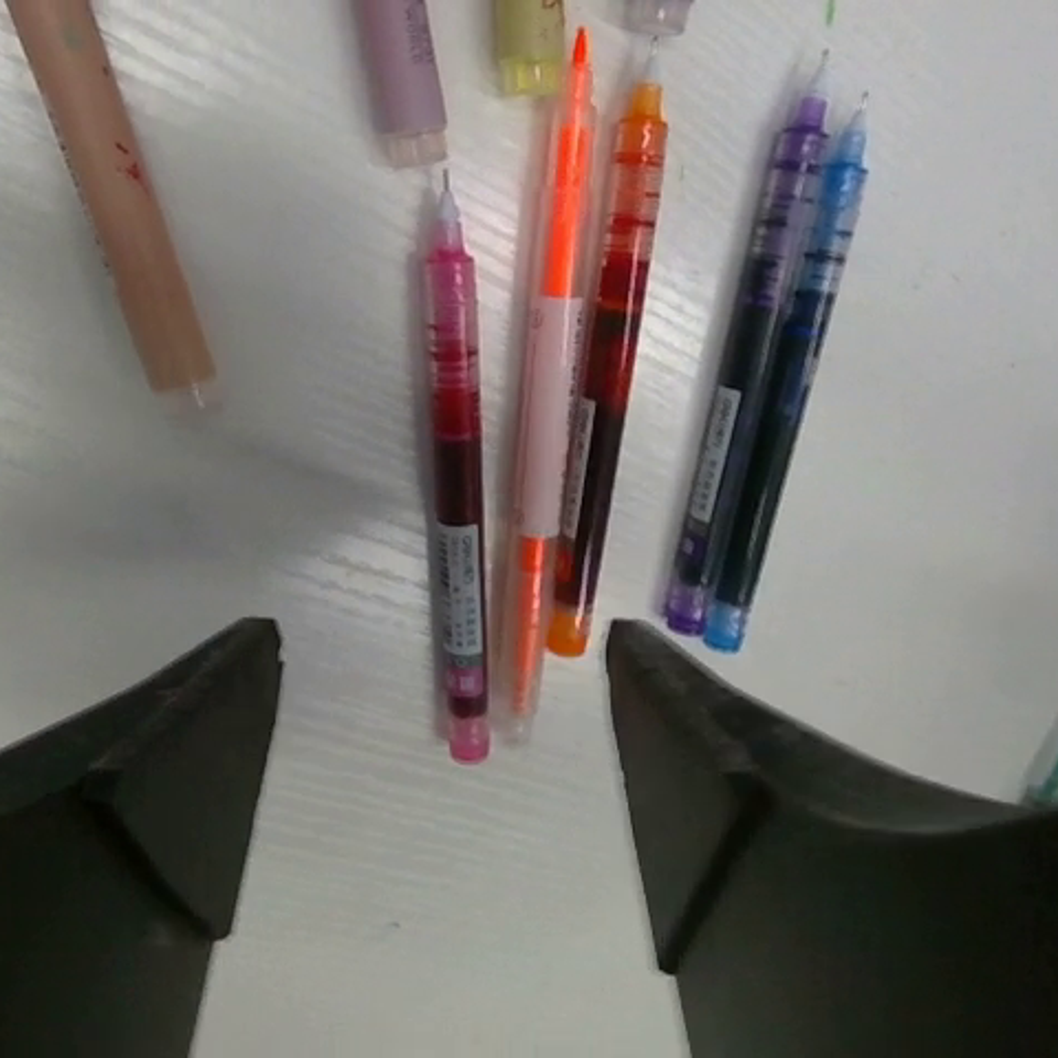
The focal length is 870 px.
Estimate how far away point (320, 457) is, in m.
0.165
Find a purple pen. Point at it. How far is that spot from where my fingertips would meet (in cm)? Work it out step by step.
Where the fingertips would meet: at (441, 635), depth ≈ 14.9 cm
Purple pen: at (790, 188), depth ≈ 16.9 cm
Forward = object depth - fingertip depth = 16.9 - 14.9 = 2.0 cm
Right of the fingertips ≈ 6.8 cm
Down from the fingertips ≈ -8.6 cm
Distance = √(forward² + right² + down²) = √(2.0² + 6.8² + (-8.6)²) = 11.1 cm
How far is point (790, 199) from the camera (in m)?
0.169
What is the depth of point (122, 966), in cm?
8.6
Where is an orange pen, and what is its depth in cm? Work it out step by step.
Position in the image: (554, 325)
Edges: (507, 732), (588, 60)
Size in pixels = √((588 - 507)² + (732 - 60)²) = 677 px
True size ≈ 14.0 cm
Depth = focal length × true size / size in pixels = 870 × 14.0 / 677 = 18.0 cm
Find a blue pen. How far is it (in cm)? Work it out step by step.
Position in the image: (730, 585)
Edges: (714, 647), (864, 98)
Size in pixels = √((864 - 714)² + (647 - 98)²) = 569 px
True size ≈ 12.1 cm
Depth = focal length × true size / size in pixels = 870 × 12.1 / 569 = 18.5 cm
